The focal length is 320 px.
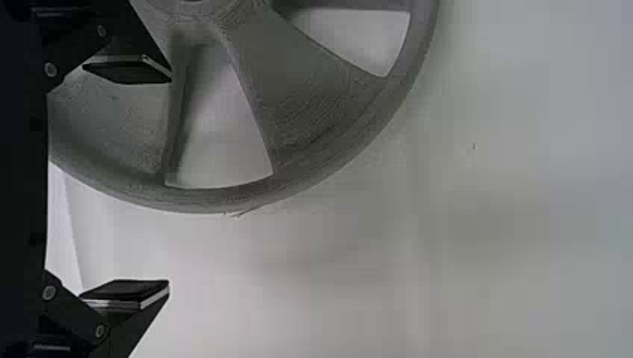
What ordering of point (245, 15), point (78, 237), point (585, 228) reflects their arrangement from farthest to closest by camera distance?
1. point (78, 237)
2. point (585, 228)
3. point (245, 15)

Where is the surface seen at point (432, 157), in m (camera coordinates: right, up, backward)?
(0.080, 0.017, -0.227)

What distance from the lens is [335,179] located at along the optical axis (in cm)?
23.2

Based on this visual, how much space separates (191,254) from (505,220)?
226 millimetres

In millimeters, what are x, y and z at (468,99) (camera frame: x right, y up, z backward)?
(105, 58, -225)

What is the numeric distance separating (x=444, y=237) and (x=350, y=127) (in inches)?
4.10

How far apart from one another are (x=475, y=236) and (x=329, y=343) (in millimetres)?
129

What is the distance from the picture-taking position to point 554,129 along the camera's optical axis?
221mm

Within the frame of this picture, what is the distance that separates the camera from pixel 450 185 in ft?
0.741

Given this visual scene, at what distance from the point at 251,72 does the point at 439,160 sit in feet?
0.465

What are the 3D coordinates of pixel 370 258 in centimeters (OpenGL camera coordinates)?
(3.8, -5.5, -23.0)

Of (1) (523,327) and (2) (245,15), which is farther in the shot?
(1) (523,327)

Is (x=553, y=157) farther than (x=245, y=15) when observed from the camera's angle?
Yes

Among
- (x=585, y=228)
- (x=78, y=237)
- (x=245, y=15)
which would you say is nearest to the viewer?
(x=245, y=15)

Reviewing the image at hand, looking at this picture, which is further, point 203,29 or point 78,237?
point 78,237

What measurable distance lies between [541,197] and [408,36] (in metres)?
0.143

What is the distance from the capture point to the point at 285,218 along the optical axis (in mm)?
234

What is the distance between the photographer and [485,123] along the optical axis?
224 millimetres

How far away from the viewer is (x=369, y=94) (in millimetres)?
212

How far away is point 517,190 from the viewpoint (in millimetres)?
223

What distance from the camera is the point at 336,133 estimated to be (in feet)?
0.671

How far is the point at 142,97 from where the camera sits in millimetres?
215

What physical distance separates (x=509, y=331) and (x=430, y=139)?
0.146 m
